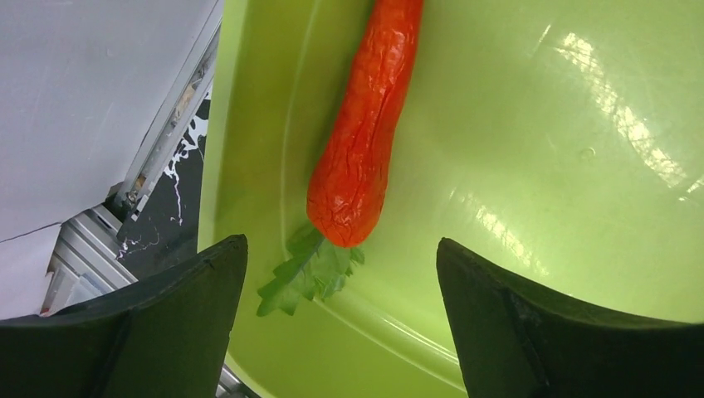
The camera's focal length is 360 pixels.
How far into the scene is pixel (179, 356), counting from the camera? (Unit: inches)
4in

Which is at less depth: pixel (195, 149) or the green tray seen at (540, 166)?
The green tray seen at (540, 166)

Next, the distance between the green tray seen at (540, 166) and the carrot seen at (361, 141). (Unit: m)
0.09m

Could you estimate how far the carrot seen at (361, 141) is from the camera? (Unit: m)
0.16m

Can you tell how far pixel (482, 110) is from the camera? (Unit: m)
0.17m

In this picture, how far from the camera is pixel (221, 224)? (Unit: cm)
16cm

